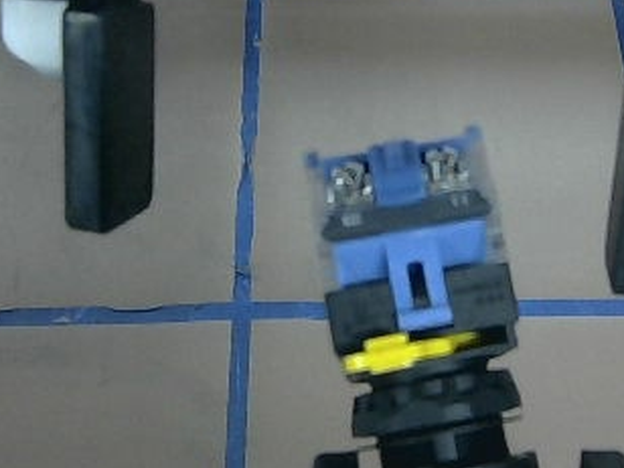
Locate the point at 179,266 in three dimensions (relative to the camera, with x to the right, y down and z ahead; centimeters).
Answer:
(-7.2, 1.7, 52.5)

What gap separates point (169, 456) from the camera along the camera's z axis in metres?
0.483

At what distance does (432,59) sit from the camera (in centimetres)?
58.2

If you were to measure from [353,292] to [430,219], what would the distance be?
0.017 metres

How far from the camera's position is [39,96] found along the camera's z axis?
0.573 m

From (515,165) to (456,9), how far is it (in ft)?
0.393

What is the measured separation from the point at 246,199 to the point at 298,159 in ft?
0.131

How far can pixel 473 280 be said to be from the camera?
14.8cm

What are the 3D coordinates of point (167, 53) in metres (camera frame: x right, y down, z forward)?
(-0.089, -0.112, 0.585)

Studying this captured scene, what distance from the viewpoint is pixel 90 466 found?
48.1cm

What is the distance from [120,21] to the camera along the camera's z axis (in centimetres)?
16.1

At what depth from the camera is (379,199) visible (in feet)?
0.506

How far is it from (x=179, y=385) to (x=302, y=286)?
0.083 m

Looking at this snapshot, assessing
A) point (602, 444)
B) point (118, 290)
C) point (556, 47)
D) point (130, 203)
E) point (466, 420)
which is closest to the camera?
point (466, 420)

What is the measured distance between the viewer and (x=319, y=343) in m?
0.505

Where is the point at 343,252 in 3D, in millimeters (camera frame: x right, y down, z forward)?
(5, 3, 151)

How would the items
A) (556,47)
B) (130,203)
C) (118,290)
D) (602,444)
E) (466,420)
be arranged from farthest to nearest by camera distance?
(556,47) > (118,290) > (602,444) > (130,203) > (466,420)

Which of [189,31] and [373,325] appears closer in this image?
[373,325]

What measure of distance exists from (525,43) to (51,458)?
0.366 m

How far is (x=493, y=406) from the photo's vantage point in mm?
145

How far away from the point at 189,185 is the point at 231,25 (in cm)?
11.6

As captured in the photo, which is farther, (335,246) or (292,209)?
(292,209)

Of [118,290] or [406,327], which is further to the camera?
[118,290]
